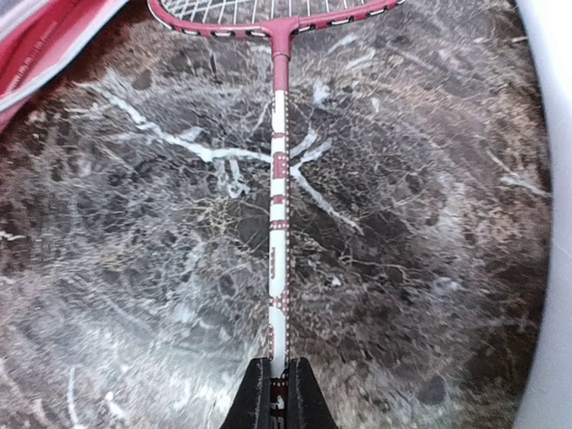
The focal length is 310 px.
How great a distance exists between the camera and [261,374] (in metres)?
0.080

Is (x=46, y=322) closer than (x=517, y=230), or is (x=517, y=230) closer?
(x=517, y=230)

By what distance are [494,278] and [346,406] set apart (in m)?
0.099

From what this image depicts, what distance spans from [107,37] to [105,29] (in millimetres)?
13

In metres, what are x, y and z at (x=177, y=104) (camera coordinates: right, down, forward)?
(-0.059, -0.066, 0.167)

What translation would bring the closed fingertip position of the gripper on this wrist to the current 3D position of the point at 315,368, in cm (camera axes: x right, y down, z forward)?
(1.7, 2.1, 3.9)

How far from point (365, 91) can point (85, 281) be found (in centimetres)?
19.5

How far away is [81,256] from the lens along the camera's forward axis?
157 mm

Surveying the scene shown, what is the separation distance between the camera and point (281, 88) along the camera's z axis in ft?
0.365

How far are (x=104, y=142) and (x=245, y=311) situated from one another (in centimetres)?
13.4

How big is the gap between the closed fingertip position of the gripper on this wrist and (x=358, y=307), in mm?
57

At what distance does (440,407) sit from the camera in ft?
0.395

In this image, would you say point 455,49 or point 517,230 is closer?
point 517,230

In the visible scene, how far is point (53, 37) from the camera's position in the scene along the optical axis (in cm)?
15.0

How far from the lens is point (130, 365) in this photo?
0.466ft

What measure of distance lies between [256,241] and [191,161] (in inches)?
2.22

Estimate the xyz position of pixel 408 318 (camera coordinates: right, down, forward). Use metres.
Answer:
(0.063, 0.049, 0.132)

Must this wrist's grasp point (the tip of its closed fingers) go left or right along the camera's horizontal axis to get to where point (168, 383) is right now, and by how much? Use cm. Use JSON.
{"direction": "left", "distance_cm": 5.8}

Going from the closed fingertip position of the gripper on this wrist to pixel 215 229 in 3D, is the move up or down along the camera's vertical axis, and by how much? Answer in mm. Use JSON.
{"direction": "up", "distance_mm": 45}

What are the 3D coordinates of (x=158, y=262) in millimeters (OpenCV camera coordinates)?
(-62, 25, 151)

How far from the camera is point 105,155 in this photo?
167 mm

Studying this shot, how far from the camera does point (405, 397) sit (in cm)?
12.4

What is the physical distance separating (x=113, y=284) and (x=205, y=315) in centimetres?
5.8

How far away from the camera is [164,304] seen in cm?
14.6
